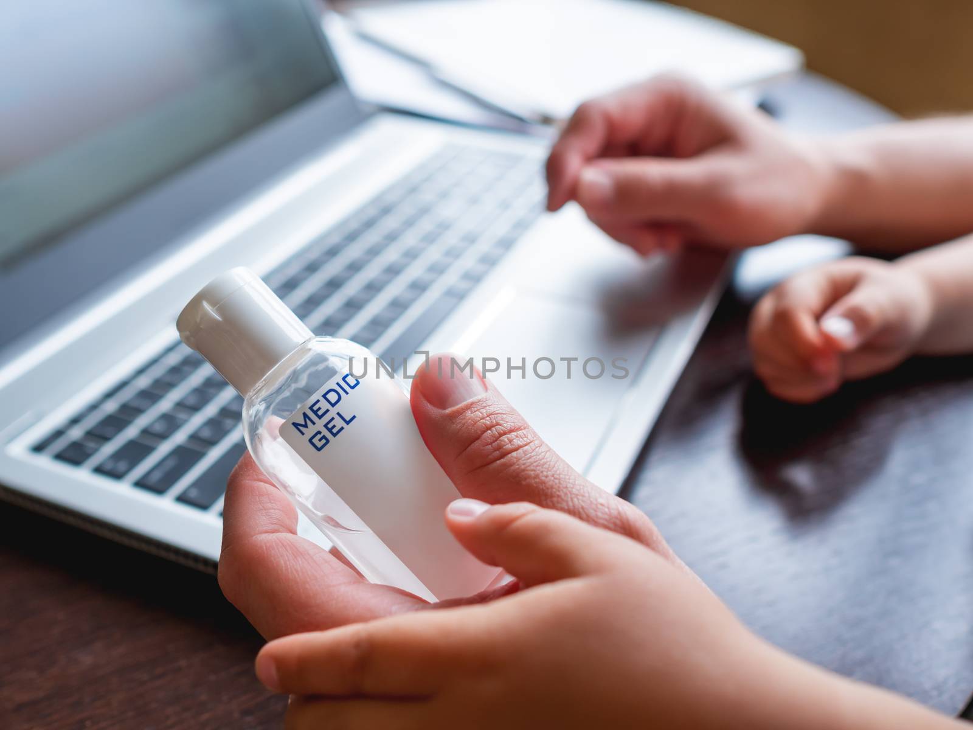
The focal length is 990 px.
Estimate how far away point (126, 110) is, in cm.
40.1
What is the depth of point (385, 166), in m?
0.483
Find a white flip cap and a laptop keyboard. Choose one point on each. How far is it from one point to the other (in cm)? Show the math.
White flip cap: pixel (241, 327), depth ≈ 24.4 cm
Laptop keyboard: pixel (331, 297), depth ≈ 39.1 cm
Offset in the image plane ≈ 1.8 cm
Depth offset = 39.1 − 24.4 = 14.7 cm
Distance = √(offset in the image plane² + depth offset²) = √(1.8² + 14.7²) = 14.8 cm
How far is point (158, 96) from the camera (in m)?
0.411
